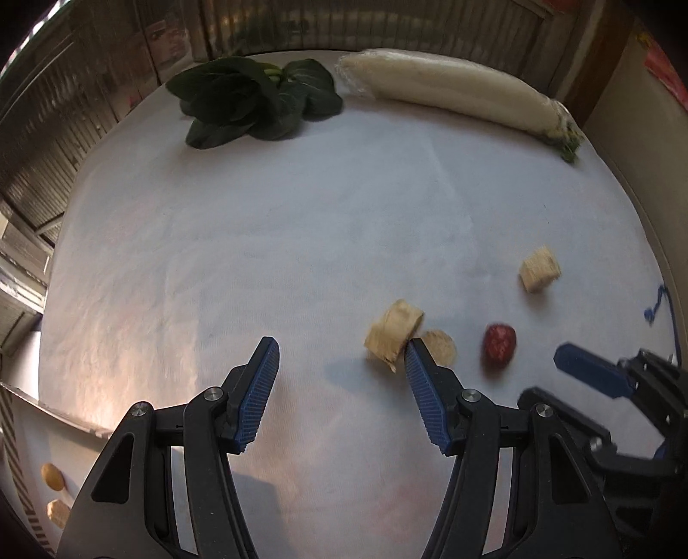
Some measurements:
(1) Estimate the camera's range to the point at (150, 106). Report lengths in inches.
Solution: 9.6 in
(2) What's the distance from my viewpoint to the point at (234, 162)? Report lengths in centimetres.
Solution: 19.3 cm
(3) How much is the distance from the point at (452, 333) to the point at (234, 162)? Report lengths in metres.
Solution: 0.207 m
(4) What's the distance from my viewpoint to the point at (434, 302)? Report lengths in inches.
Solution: 5.9 in
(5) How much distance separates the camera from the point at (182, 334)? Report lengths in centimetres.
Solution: 13.6 cm
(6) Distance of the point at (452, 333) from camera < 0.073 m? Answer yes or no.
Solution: no
